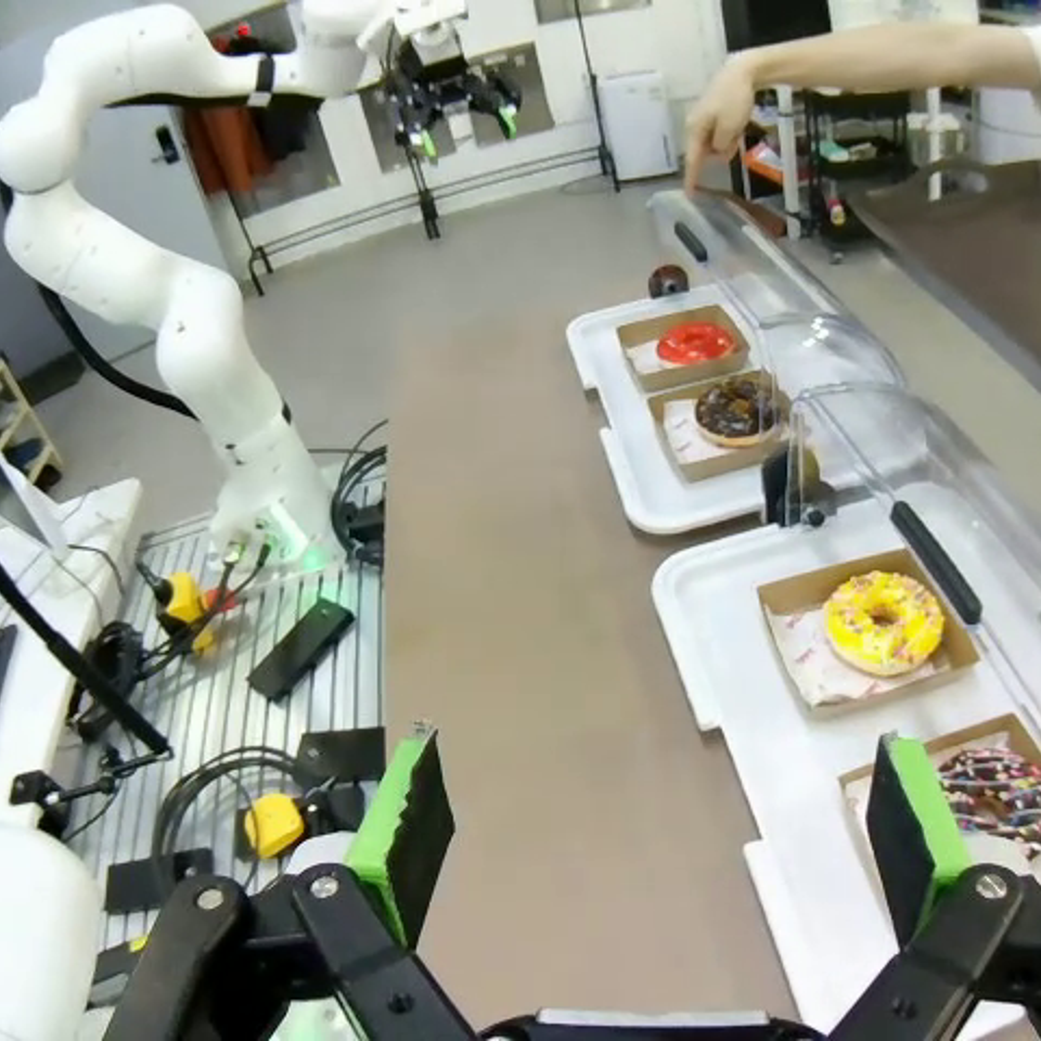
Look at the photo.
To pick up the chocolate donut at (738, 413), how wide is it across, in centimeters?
Best guess: 8.9 centimeters.
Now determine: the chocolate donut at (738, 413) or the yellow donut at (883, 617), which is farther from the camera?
The chocolate donut is further.
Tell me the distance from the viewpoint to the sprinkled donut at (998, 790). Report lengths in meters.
Roughly 0.462 meters.
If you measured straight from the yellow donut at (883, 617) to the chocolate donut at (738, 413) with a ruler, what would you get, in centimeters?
Just about 30.4 centimeters.
